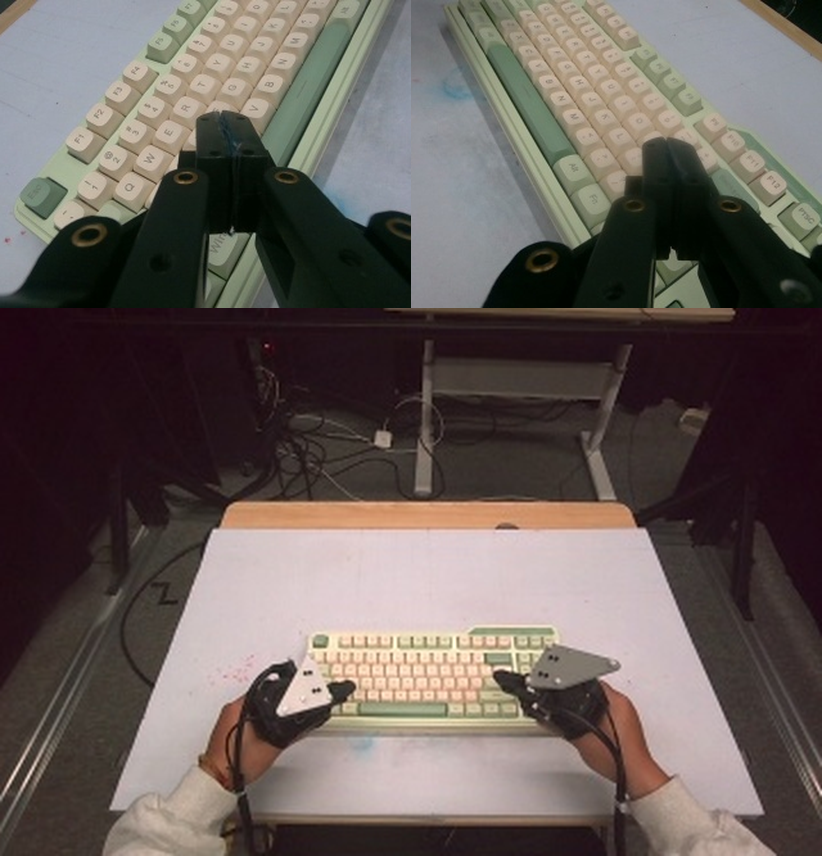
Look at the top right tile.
<question>Tell me the width of the key marked Alt seen at (571, 170) in the real world. [millimetres] No need to be exact. Format: JSON</question>
<answer>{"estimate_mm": 16}</answer>
<question>What's the depth to the key marked Alt seen at (571, 170)? [millimetres] No need to be exact. Format: JSON</question>
<answer>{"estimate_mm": 165}</answer>
